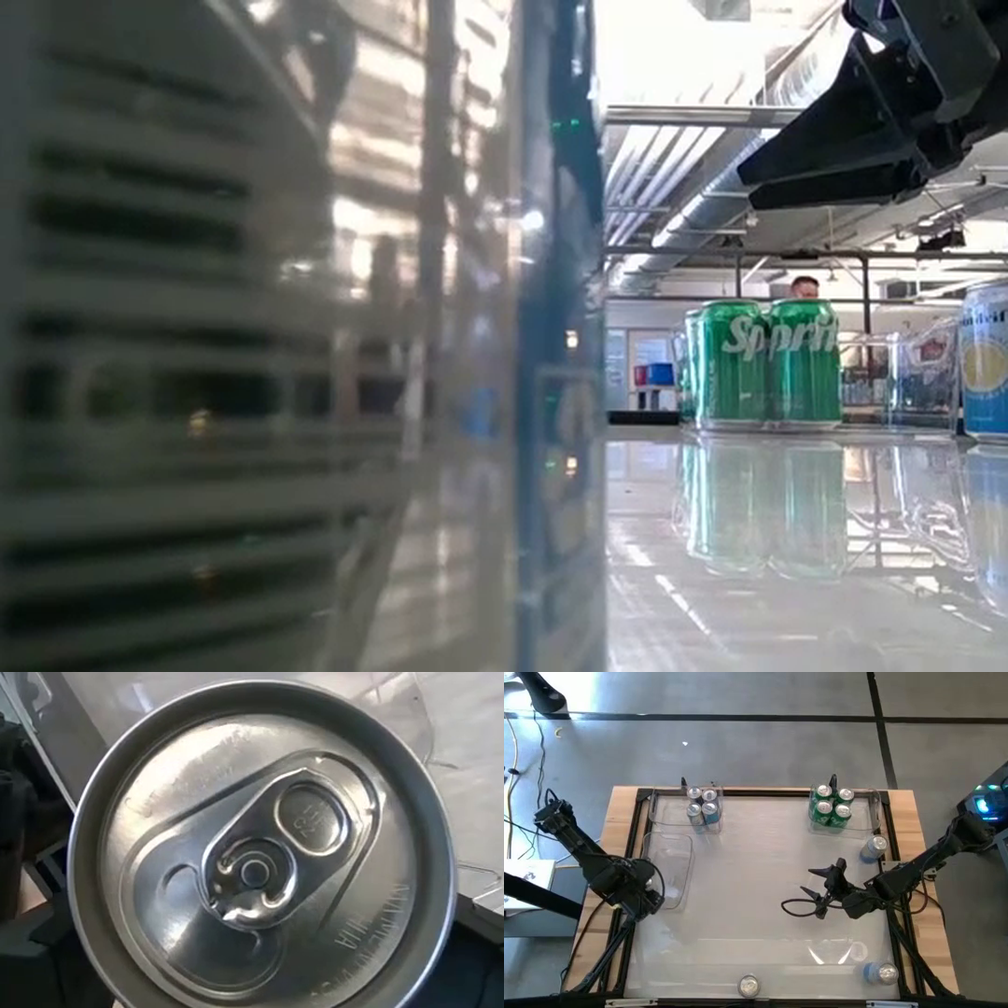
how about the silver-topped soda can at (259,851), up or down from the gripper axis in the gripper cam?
The gripper should go up.
